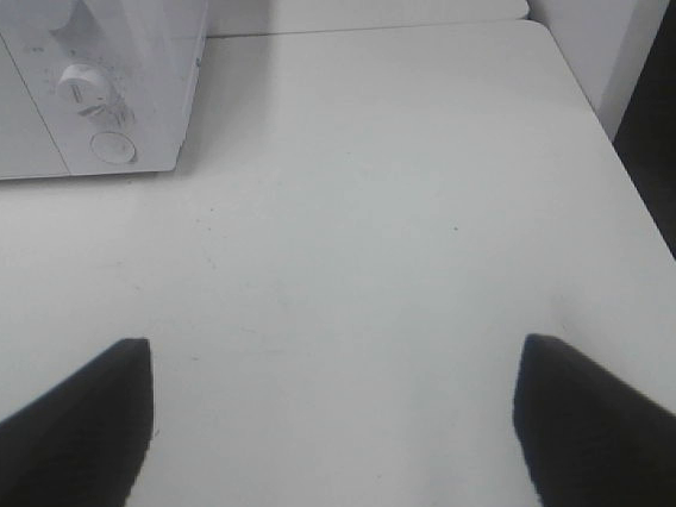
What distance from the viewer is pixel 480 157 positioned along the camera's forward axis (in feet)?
1.800

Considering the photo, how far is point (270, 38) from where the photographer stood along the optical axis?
685mm

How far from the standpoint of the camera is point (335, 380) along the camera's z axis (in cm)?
41.2

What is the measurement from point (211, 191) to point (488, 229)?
0.244 metres

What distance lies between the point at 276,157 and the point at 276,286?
149 millimetres

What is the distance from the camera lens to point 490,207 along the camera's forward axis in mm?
509

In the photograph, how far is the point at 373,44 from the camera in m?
0.672

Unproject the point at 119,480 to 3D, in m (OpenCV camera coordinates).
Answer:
(-0.037, 0.038, 0.104)

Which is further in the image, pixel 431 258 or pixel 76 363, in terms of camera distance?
pixel 431 258

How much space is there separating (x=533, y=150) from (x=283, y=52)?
0.300 meters

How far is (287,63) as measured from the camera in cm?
65.3

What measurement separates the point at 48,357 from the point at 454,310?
29.5cm

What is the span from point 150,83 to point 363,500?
0.334m

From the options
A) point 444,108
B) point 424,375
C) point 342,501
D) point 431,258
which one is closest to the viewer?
point 342,501

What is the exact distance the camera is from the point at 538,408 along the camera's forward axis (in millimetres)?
111

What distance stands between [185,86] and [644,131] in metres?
1.515

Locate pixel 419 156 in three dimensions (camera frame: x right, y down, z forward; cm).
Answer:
(7.6, -9.1, 55.2)

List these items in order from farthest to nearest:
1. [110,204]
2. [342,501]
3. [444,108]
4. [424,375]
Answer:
[444,108] > [110,204] > [424,375] > [342,501]

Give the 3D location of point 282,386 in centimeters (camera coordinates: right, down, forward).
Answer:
(-3.8, 9.0, 41.1)

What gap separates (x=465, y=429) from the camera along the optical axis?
389 millimetres

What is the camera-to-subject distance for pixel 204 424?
39.6 cm

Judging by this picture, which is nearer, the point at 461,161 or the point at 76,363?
the point at 76,363

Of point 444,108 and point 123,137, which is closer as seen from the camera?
point 123,137
